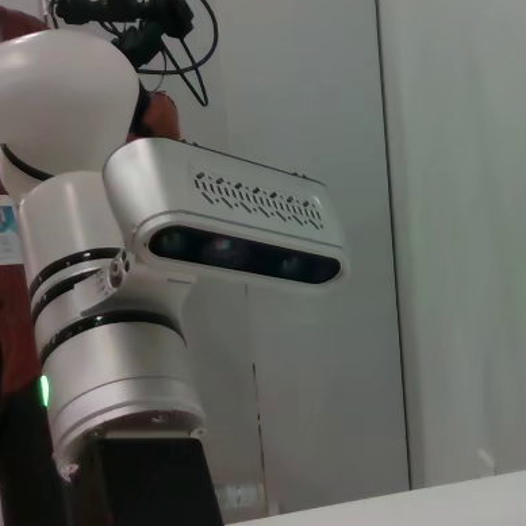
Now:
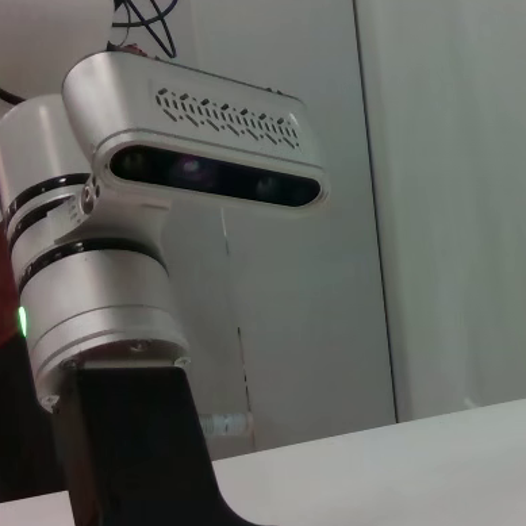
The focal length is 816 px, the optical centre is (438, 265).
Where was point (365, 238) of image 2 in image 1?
[386, 288]
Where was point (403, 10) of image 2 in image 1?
[432, 68]
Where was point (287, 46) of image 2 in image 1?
[317, 98]
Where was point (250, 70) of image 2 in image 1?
[281, 121]
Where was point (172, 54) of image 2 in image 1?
[204, 103]
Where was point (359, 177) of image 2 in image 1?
[382, 227]
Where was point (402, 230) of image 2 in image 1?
[422, 282]
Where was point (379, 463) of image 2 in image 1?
out of view
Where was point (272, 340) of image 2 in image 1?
[289, 386]
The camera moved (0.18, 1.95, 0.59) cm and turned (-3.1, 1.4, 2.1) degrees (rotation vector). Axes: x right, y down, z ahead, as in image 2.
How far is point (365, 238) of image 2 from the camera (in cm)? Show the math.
Same point in image 1: (386, 288)
Lens distortion: small
With the camera's turn undone = (386, 288) rotated by (3.1, -1.4, -2.1) degrees = (366, 246)
Disparity in y = 246 - 238 = 8 px, too small to triangulate
Depth by eye ≈ 208.1 cm
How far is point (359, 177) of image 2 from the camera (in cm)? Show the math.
Same point in image 1: (382, 227)
Lens distortion: small
With the camera's turn undone = (382, 227) rotated by (3.1, -1.4, -2.1) degrees = (359, 185)
Disparity in y = 185 - 177 = 8 px, too small to triangulate
Depth by eye ≈ 202.9 cm
